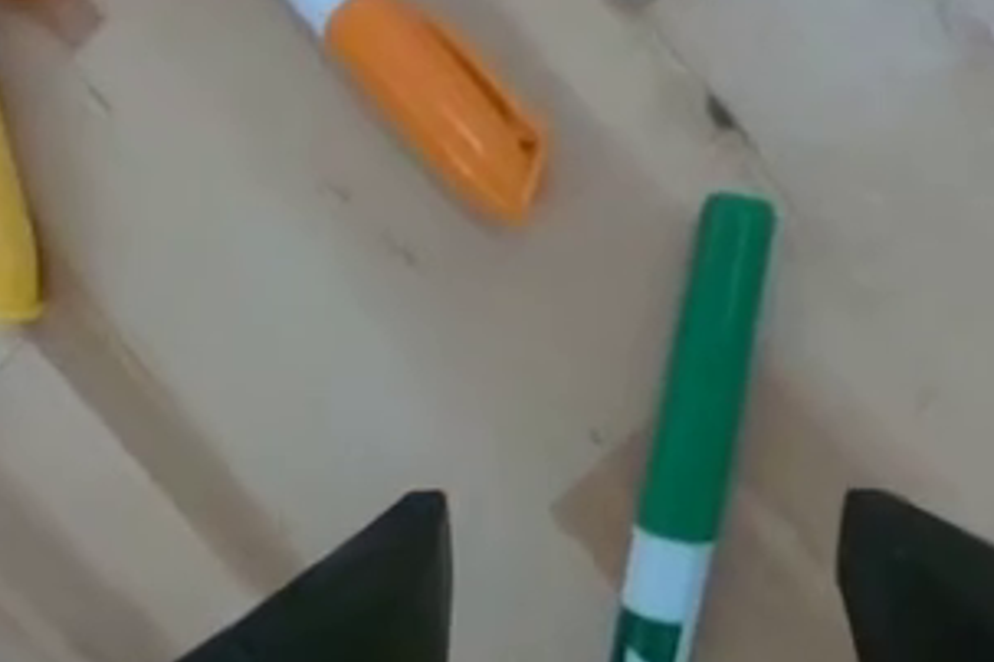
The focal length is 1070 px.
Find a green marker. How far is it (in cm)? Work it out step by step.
Position in the image: (677, 519)
Edges: (629, 555), (710, 571)
Size in the image = sqrt((710 - 629)^2 + (571 - 555)^2) = 83 px
Real size: about 1.1 cm
Depth = focal length * real size / size in the image = 1070 * 1.1 / 83 = 14.2 cm
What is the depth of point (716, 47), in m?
0.147
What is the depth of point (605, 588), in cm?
15.4
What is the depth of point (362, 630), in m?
0.074
